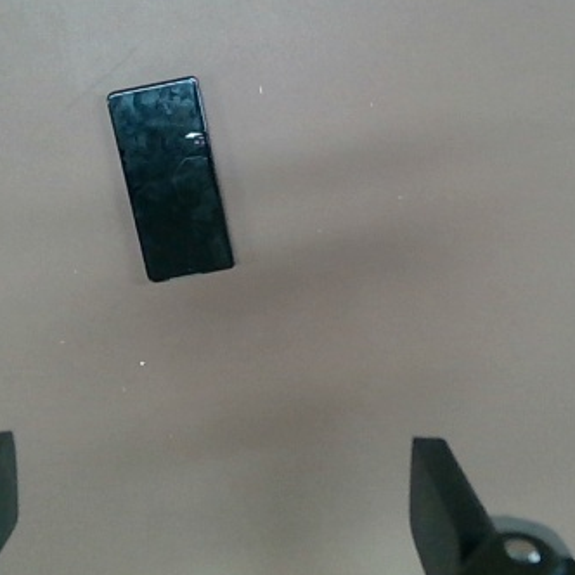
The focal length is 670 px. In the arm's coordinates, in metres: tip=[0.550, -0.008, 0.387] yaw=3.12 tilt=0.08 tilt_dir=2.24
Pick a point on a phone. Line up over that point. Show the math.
Phone: at (158, 118)
Spot straight below the gripper: (222, 200)
Offset right in the picture ≈ -0.049 m
Offset up in the picture ≈ 0.067 m
Picture right, in the arm's axes = (cos(yaw), sin(yaw)) = (cos(3.12), sin(3.12)) = (-1.000, 0.022)
Picture up, in the arm's axes = (-sin(yaw), cos(yaw)) = (-0.022, -1.000)
Move = offset right × picture right + offset up × picture up = -0.049 × (-1.000, 0.022) + 0.067 × (-0.022, -1.000) = (0.048, -0.068) m
Goal = tip + move = (0.550, -0.008) + (0.048, -0.068) = (0.598, -0.076) m
Length of the move = √(0.048² + (-0.068)²) = 0.083 m
Lined up before moving (within 0.02 m)? 0.083 ≥ 0.02, so no
